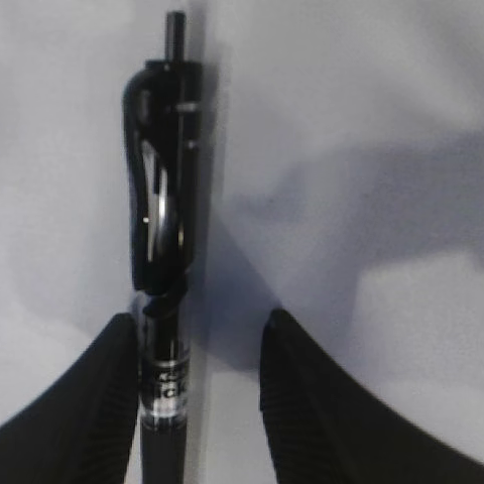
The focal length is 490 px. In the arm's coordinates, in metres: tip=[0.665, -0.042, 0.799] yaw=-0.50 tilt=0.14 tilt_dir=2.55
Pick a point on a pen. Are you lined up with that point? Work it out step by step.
Pen: at (164, 253)
Spot straight below the gripper: (197, 326)
Error right in the image ≈ -0.006 m
Error up in the image ≈ 0.025 m
Image right, in the arm's axes = (cos(yaw), sin(yaw)) = (cos(-0.50), sin(-0.50)) = (0.878, -0.479)
Image up, in the arm's axes = (-sin(yaw), cos(yaw)) = (0.479, 0.878)
Move = error right * image right + error up * image up = -0.006 * (0.878, -0.479) + 0.025 * (0.479, 0.878) = (0.007, 0.025) m
New position = tip + move = (0.665, -0.042) + (0.007, 0.025) = (0.672, -0.017) m
Distance to move = sqrt(0.007^2 + 0.025^2) = 0.026 m
Lined up (within 0.02 m)? 0.026 >= 0.02, so no
